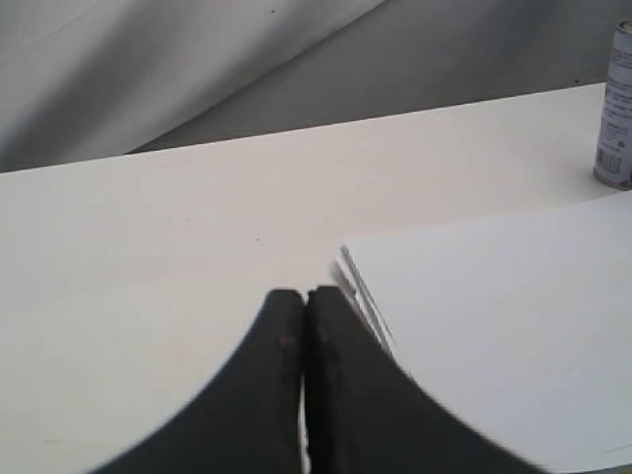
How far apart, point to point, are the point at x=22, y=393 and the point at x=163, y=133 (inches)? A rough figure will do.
I get 25 inches.
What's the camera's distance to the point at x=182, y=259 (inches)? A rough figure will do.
About 20 inches.
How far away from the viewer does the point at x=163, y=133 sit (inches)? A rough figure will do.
It's roughly 38 inches from the lens.
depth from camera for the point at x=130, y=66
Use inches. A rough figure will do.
It's roughly 35 inches from the lens.
